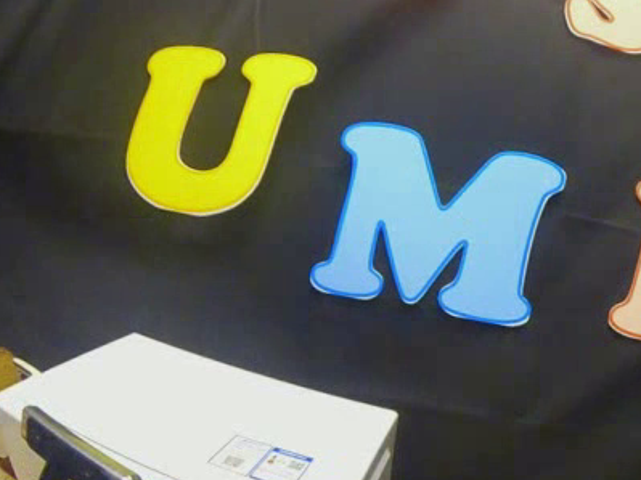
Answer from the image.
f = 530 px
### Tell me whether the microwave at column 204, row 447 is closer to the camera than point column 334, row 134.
Yes.

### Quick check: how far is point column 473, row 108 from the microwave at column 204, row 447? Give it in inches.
I get 24.2 inches.

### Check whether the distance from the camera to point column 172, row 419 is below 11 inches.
No.

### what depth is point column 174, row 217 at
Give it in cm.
Maybe 85.5 centimeters.

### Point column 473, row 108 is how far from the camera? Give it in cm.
The camera is 73.0 centimeters from point column 473, row 108.

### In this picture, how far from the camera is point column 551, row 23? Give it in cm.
Looks like 70.9 centimeters.

